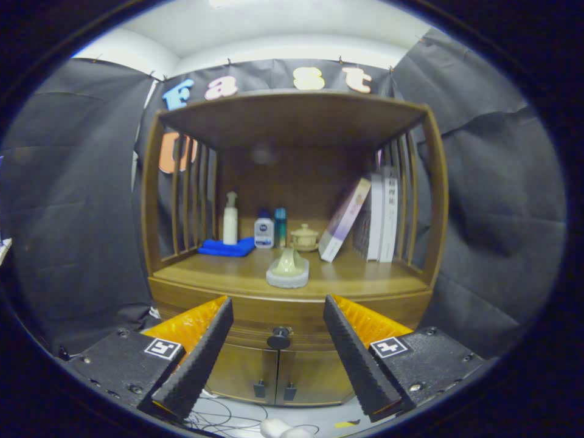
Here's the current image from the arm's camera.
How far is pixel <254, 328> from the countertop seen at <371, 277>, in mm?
249 millimetres
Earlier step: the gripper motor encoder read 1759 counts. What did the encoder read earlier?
The gripper motor encoder read 1759 counts.
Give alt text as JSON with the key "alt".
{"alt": "Gripper facing a wooden cabinet with bottles, a blue cloth, a lidded pot and books on its shelf"}
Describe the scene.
A gripper with two dark jaws faces a wooden cabinet with an open shelf holding bottles, a folded blue cloth, a lidded cream pot and some books. Dark sheets cover the walls around it, and colorful letters hang above. Cables lie on the floor below.
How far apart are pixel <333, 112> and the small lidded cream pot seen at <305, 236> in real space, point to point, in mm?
374 millimetres
